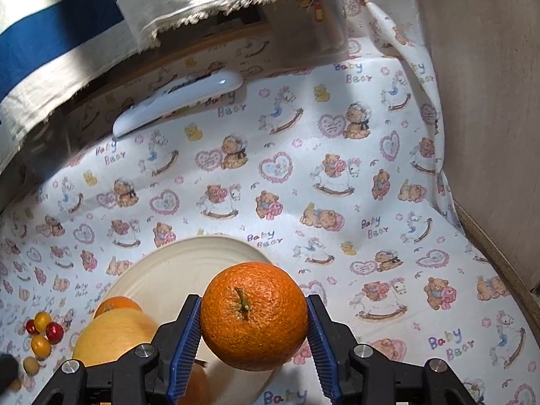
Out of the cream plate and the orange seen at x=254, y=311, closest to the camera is the orange.
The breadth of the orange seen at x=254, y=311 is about 4.4 cm.
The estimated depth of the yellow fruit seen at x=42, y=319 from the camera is 24.5 cm.
